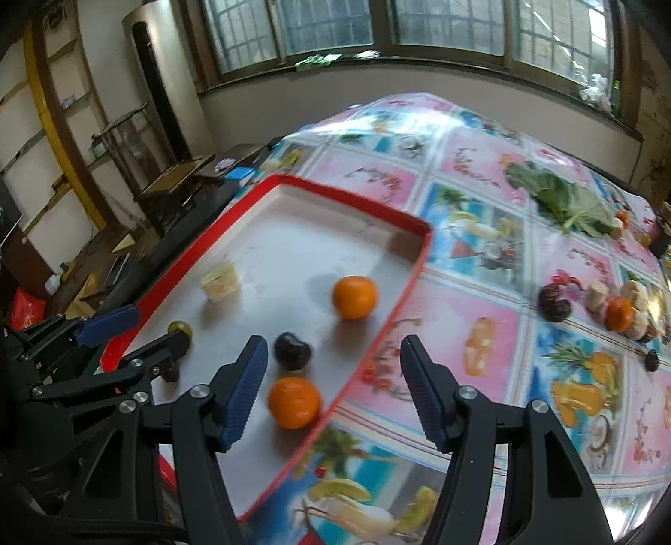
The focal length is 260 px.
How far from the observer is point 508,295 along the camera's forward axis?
0.649 feet

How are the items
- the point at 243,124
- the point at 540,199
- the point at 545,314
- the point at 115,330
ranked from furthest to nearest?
1. the point at 243,124
2. the point at 540,199
3. the point at 545,314
4. the point at 115,330

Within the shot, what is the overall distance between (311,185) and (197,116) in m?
1.721

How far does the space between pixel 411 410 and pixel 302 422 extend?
0.073m

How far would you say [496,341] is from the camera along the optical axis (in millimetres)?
174

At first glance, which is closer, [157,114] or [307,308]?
[307,308]

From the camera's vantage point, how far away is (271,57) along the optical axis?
1221 mm

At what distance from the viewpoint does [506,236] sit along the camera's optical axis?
0.241 metres

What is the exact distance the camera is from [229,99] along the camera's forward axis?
136.8 cm

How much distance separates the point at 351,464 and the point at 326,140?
377 millimetres

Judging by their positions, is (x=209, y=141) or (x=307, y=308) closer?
(x=307, y=308)

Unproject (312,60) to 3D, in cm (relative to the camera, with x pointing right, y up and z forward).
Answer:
(-11.4, 106.5, 100.4)

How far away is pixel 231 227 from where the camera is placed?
0.892 feet

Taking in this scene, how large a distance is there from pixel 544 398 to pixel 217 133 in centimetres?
210.5

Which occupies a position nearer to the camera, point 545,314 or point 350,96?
point 545,314

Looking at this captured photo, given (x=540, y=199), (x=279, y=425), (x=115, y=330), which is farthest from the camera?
(x=540, y=199)

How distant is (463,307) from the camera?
0.199m

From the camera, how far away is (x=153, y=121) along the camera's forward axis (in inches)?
45.42

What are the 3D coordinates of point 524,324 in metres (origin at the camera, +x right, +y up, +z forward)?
(0.159, -0.043, 0.177)

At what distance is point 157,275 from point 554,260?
0.467m

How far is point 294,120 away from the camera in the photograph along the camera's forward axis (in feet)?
4.325

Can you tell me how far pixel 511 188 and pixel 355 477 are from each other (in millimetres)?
359

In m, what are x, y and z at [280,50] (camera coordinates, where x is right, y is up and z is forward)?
(-0.311, 1.283, 1.098)
